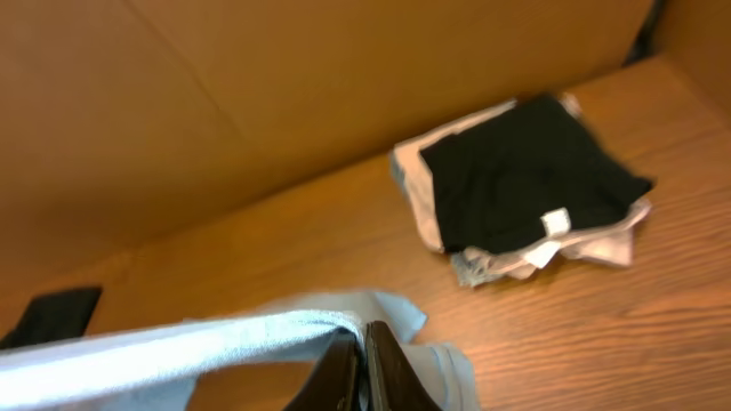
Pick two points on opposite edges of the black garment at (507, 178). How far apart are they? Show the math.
Actual size ~ 21.7 cm
Edges: (434, 198), (604, 152)
Size in the image = sqrt((604 - 434)**2 + (198 - 152)**2) = 176 px
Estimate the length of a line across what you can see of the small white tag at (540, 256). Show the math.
Actual size ~ 4.2 cm
Edges: (530, 262), (560, 246)
Size in the image = sqrt((560 - 530)**2 + (262 - 246)**2) = 34 px
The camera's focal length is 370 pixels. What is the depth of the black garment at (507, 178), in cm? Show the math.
Distance = focal length * actual size / size in the image = 370 * 21.7 / 176 = 45.6 cm
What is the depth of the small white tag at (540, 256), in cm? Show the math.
Distance = focal length * actual size / size in the image = 370 * 4.2 / 34 = 45.7 cm
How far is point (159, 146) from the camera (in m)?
0.574
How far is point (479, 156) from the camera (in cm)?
51.2
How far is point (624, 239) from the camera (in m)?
0.467
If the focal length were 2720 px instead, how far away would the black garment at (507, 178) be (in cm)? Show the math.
Distance = focal length * actual size / size in the image = 2720 * 21.7 / 176 = 335.4 cm
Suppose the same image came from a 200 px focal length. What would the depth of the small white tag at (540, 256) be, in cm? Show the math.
Distance = focal length * actual size / size in the image = 200 * 4.2 / 34 = 24.7 cm
